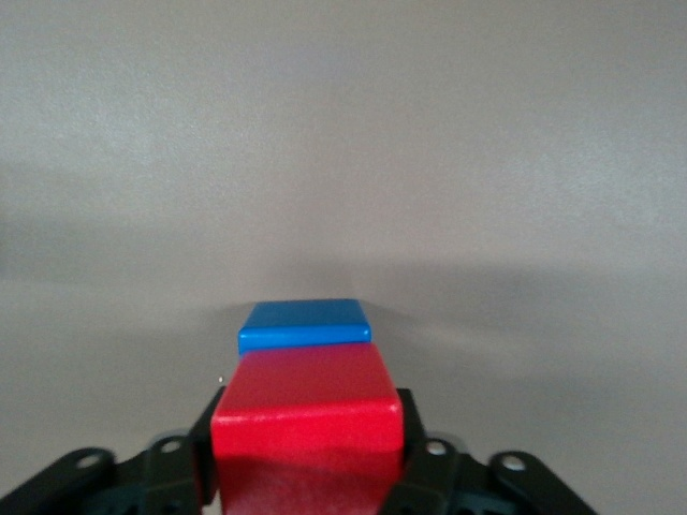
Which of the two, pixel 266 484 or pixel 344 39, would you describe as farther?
pixel 344 39

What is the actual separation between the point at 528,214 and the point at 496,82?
0.064 meters

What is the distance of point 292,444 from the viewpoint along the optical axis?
11.5 cm

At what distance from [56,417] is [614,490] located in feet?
0.942

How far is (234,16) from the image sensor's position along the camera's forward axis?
0.183 meters

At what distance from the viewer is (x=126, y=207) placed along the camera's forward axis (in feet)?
0.623

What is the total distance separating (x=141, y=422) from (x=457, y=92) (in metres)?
0.219

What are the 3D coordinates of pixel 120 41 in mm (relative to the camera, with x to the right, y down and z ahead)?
(-100, -96, 182)

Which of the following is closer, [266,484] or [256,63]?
[266,484]

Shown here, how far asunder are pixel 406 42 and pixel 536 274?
0.126 meters

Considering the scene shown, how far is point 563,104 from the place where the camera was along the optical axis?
0.195 meters

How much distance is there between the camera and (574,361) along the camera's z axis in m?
0.210

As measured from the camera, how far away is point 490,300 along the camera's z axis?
0.204m

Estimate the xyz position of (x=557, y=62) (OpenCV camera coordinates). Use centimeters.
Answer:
(9.9, -9.2, 19.3)

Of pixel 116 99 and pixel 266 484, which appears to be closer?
pixel 266 484

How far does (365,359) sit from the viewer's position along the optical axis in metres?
0.142

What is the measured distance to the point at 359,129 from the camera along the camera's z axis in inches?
7.55

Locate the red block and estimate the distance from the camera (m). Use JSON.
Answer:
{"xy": [306, 413], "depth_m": 0.114}
